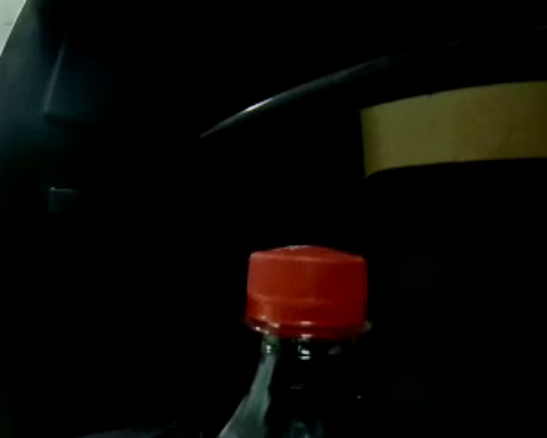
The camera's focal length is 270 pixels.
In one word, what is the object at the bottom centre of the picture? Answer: Bottle
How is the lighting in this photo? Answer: Very dark and dim
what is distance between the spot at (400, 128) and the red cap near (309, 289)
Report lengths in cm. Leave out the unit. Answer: 8.2
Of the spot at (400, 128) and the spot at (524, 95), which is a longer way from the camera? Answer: spot at (400, 128)
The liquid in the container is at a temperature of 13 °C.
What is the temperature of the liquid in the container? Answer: The liquid is at 13 °C.
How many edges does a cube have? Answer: Twelve edges
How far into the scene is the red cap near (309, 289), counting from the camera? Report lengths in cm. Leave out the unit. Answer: 8.0
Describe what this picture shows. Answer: The top of a clear plastic bottle with a red screw cap stands in front of a very dark background, with a tan strip at the upper right.
